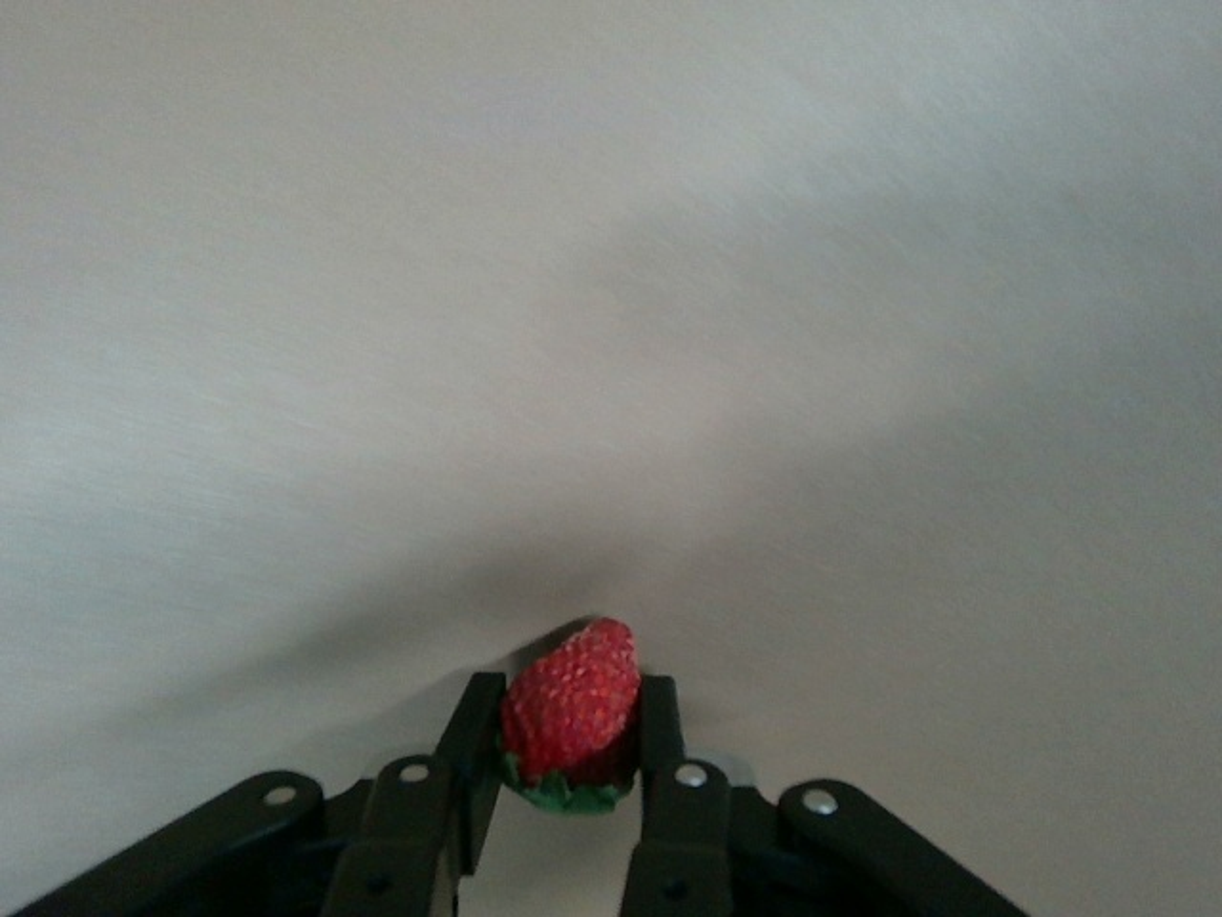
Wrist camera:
Operator: Before I do anything, I need to know how wide the red strawberry is.
Robot: It measures about 1.0 in.
Operator: Tell me the distance from the camera to the red strawberry.
Robot: About 5.4 in from the camera.
